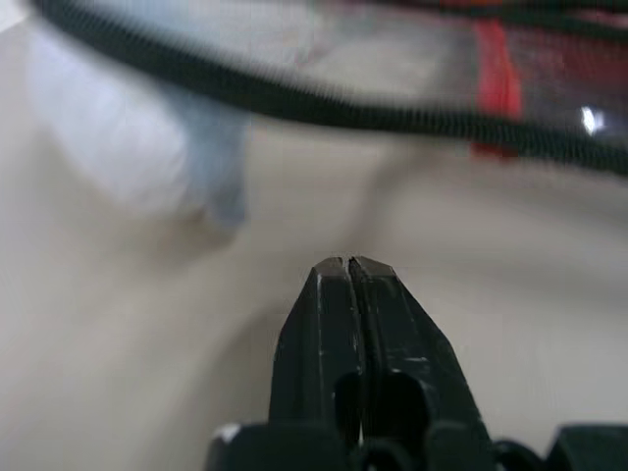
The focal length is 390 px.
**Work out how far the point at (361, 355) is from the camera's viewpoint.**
2.5 in.

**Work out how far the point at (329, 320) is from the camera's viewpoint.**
2.6 in.

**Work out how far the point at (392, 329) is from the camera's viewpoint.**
2.6 in.

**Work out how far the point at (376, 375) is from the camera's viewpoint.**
2.4 in.

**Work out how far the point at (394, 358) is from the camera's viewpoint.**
2.4 in.

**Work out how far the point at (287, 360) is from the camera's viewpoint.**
2.6 in.

